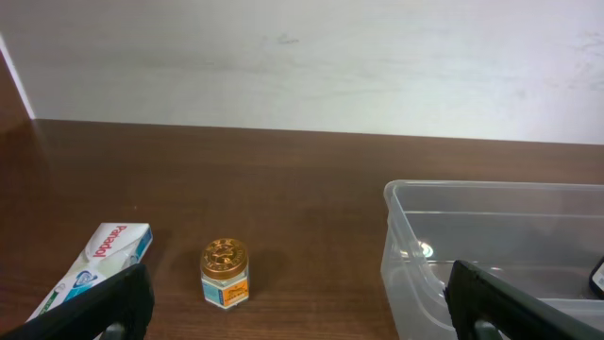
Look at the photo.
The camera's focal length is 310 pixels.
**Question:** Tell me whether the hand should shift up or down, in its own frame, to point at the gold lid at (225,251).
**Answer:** Down

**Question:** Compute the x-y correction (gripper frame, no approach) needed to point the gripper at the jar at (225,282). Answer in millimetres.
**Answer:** Left by 65 millimetres / down by 122 millimetres

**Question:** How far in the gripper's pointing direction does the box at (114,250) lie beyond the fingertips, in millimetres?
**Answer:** 150 millimetres

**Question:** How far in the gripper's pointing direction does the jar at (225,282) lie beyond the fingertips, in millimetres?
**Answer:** 115 millimetres

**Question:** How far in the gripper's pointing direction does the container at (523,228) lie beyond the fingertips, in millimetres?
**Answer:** 181 millimetres

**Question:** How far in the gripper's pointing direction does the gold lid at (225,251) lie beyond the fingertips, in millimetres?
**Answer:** 135 millimetres

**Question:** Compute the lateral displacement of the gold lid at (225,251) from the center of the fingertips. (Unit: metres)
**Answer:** Left by 0.068 metres

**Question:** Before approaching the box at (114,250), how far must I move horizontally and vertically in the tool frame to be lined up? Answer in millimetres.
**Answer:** Left by 176 millimetres / down by 119 millimetres

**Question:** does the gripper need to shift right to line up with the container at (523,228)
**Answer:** Yes

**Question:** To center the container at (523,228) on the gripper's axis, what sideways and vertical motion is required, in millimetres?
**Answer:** Right by 223 millimetres / down by 115 millimetres

